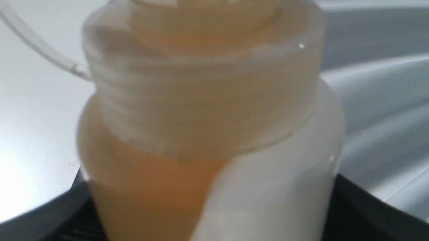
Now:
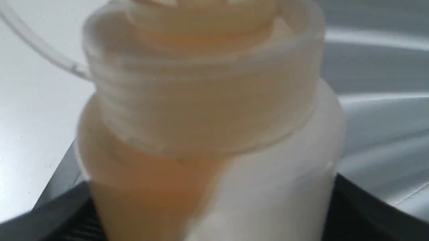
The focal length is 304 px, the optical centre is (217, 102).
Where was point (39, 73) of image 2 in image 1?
[48, 72]
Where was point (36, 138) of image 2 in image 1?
[56, 137]
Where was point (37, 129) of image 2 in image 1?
[56, 128]
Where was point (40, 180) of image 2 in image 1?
[66, 178]
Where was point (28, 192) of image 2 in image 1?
[56, 190]
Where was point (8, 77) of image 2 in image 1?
[19, 79]
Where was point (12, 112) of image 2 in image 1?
[28, 114]
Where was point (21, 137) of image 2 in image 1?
[41, 138]
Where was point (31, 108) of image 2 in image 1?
[47, 108]
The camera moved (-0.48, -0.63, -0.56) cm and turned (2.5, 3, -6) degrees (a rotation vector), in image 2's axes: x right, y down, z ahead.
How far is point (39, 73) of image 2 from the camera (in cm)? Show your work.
Same point in image 1: (48, 72)
Lens distortion: small
With the camera's turn undone = (48, 72) rotated by (-2.5, -3, 6) degrees = (31, 66)
Parallax in x = 31 - 39 = -8 px, too small to triangulate
Depth: about 33.3 cm
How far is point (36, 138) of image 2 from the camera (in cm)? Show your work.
Same point in image 1: (56, 137)
Lens distortion: small
With the camera's turn undone = (56, 137) rotated by (-2.5, -3, 6) degrees = (31, 133)
Parallax in x = 31 - 36 = -5 px, too small to triangulate
Depth: about 40.6 cm
